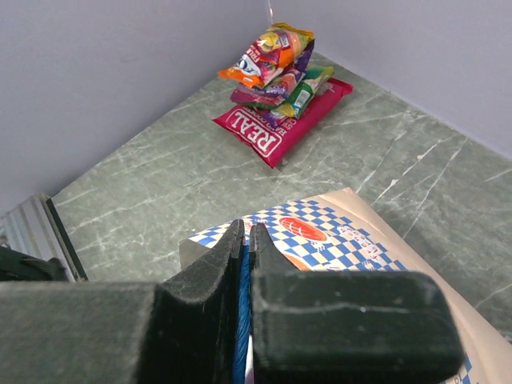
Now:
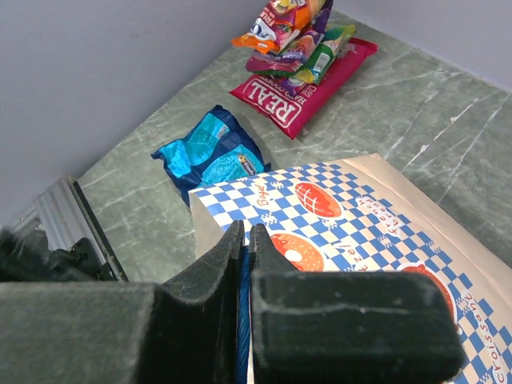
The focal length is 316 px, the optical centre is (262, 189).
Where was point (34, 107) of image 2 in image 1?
[14, 122]
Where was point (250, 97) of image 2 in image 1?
[233, 126]
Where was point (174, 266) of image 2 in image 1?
hidden
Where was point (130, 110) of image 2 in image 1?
[112, 130]
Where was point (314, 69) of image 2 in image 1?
[295, 104]
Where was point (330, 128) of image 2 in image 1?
[307, 159]
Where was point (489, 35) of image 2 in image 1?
[449, 85]
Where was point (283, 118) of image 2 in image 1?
[264, 148]
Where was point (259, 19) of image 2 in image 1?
[245, 55]
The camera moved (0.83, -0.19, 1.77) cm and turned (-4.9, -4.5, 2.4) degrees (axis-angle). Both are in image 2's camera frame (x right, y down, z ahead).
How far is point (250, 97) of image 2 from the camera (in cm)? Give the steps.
Match in image 1: (233, 126)
Lens distortion: small
With the camera's turn undone = (233, 126) rotated by (4.9, 4.5, -2.4) degrees = (254, 98)
Disparity in x = 254 - 250 = 4 px, too small to triangulate
Depth by eye ≈ 62.0 cm
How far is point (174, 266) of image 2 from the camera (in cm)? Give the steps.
Match in image 1: hidden, so can't triangulate
Depth by eye ≈ 56.6 cm
